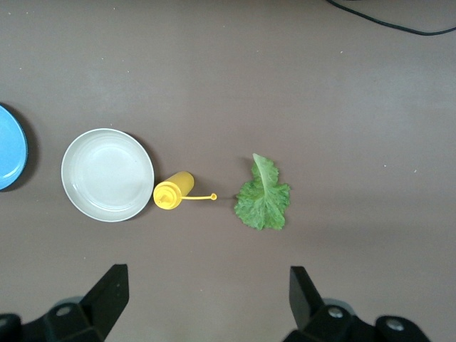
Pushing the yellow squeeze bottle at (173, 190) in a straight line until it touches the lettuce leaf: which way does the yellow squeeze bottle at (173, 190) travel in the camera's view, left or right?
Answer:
right
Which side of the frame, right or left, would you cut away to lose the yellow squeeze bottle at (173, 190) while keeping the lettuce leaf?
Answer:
left
